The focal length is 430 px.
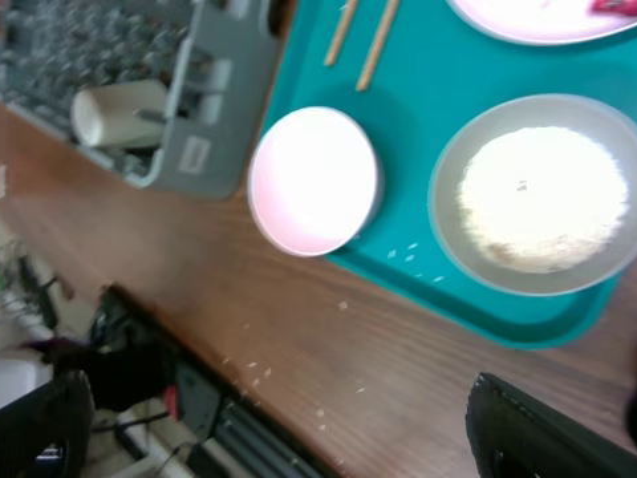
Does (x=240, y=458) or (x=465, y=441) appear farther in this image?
(x=240, y=458)

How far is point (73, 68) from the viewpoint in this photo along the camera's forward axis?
0.58m

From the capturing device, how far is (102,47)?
0.55 metres

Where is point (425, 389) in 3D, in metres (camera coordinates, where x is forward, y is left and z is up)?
(0.357, -0.085, -0.122)

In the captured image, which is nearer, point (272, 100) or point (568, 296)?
point (568, 296)

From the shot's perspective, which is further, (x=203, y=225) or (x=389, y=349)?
(x=203, y=225)

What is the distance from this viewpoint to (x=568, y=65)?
11.73 inches

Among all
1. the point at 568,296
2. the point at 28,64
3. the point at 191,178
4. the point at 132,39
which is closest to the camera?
the point at 568,296

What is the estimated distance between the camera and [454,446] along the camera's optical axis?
0.35m

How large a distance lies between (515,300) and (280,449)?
0.841ft

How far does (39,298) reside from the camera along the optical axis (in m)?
2.17

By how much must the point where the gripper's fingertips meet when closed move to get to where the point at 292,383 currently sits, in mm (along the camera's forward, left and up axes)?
(332, 17, -108)

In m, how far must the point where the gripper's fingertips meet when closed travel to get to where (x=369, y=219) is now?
0.25

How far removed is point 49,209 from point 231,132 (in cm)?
44.4

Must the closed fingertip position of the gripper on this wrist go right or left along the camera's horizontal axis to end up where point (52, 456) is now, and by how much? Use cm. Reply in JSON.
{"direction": "left", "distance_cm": 4.1}

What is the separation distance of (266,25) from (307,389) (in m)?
0.35

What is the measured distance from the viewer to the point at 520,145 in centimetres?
30.4

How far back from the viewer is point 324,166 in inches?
14.33

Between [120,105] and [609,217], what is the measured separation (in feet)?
1.37

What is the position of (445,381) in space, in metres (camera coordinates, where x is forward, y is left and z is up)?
(0.349, -0.099, -0.112)

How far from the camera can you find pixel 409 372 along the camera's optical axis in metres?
0.36

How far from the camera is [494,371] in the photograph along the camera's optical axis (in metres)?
0.33

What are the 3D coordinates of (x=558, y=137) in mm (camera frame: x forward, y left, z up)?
(292, -154, 66)

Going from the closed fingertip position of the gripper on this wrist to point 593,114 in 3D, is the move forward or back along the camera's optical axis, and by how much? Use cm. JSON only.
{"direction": "forward", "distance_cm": 16.6}

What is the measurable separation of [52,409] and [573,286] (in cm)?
27.2

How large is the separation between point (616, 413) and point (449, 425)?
0.358 ft

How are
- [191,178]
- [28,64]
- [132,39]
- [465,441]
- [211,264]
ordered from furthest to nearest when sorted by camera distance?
[28,64] > [132,39] > [211,264] > [191,178] > [465,441]
